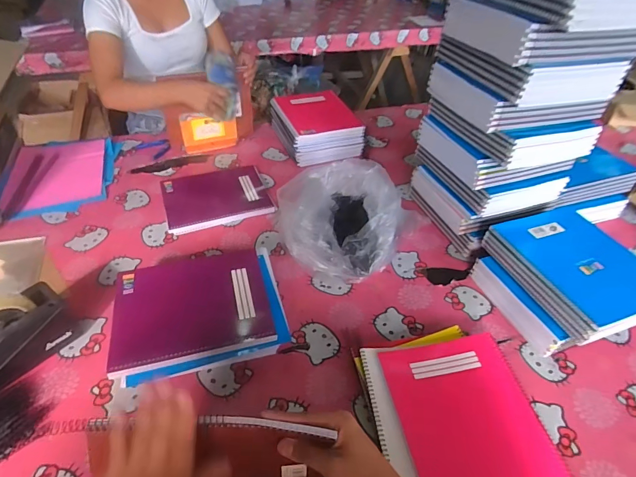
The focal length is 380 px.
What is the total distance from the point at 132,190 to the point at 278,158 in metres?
0.41

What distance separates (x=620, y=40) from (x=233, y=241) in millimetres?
793

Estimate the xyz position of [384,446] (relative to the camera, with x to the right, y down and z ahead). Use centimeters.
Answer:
(9.2, 28.5, 52.4)

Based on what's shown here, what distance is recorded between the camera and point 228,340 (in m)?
0.62

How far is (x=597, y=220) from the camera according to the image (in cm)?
95.3

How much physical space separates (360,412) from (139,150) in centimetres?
97.2

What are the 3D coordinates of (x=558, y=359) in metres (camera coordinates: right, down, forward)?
(0.425, 0.213, 0.677)

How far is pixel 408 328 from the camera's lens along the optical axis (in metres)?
0.71

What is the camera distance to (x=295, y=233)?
2.475 ft

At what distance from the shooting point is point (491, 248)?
75.6 centimetres

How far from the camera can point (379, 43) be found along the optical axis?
2.35 meters

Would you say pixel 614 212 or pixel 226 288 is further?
pixel 614 212

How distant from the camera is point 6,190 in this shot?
962 millimetres

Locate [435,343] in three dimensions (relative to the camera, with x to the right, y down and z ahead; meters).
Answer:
(0.200, 0.178, 0.651)

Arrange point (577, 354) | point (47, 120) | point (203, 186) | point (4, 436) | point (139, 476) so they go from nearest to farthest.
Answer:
point (139, 476), point (4, 436), point (577, 354), point (203, 186), point (47, 120)

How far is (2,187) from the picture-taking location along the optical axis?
0.96 meters

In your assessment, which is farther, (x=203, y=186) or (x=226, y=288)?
(x=203, y=186)

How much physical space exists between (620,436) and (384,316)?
400mm

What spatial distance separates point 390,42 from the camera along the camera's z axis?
237.0 centimetres

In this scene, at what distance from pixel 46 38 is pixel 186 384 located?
2270 millimetres

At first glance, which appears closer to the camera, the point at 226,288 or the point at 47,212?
the point at 226,288

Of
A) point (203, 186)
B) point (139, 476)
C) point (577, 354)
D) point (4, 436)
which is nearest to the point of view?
point (139, 476)

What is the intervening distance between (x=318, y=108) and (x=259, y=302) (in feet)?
2.43
